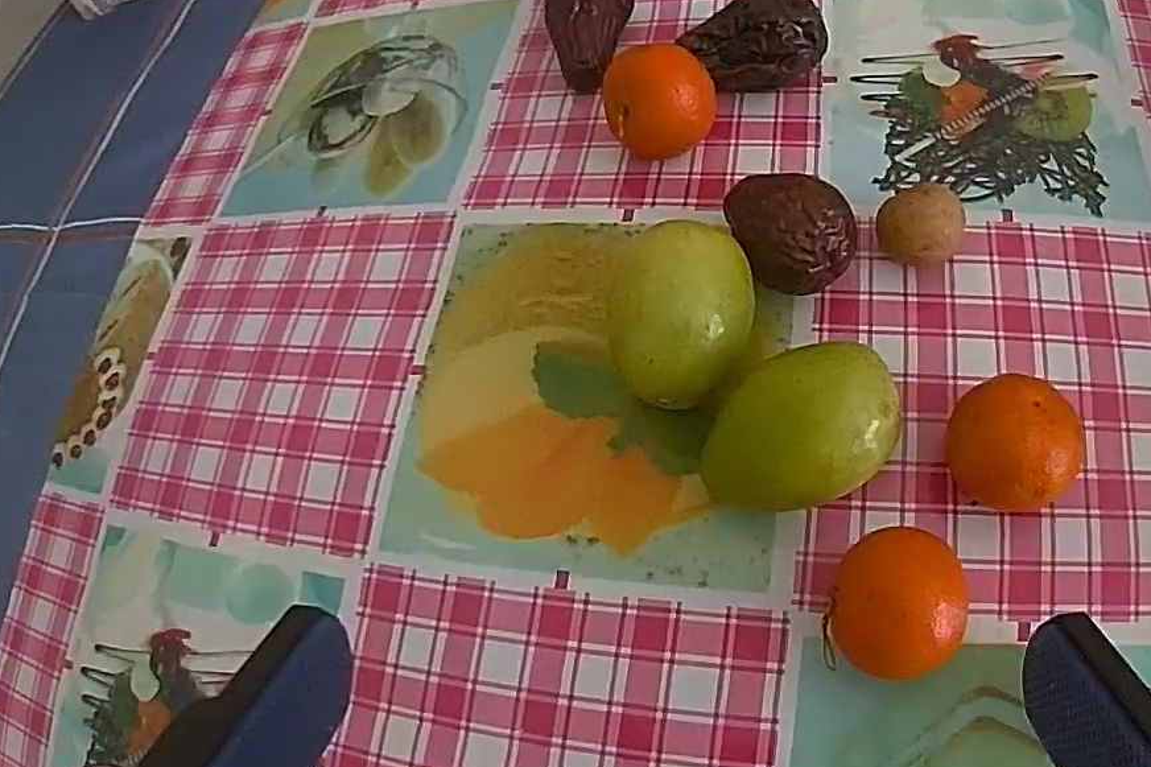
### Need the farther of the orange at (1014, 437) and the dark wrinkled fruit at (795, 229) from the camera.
the dark wrinkled fruit

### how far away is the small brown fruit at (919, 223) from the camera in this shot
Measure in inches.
around 8.6 in

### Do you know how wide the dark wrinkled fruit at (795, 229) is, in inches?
around 1.3 in

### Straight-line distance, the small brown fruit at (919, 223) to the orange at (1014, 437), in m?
around 0.070 m

